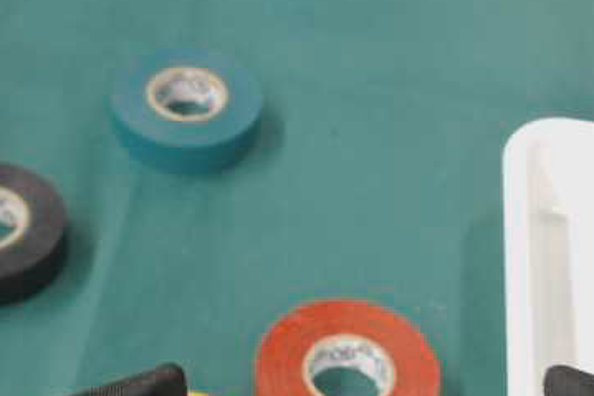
- I'm curious how wide the blue roll at [186, 105] is. No need to be exact.
- Approximately 66 mm.
- how far away is the blue roll at [186, 105] from the camera in this shot
No need to be exact.
- I'd say 509 mm.
